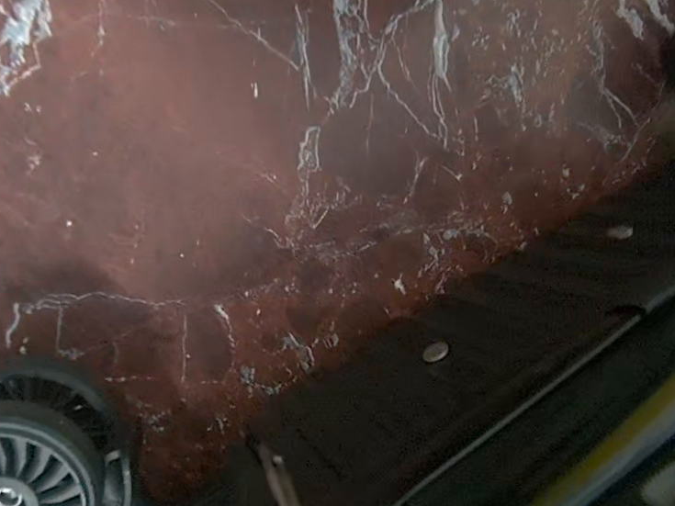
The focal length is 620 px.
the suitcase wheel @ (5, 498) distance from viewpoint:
167 millimeters
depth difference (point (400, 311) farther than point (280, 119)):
40 millimeters
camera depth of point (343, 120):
253 millimeters
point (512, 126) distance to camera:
294 millimeters
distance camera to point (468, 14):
274 millimeters
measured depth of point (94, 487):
171 millimeters
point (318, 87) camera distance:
246 millimeters
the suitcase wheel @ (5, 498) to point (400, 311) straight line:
172 millimeters
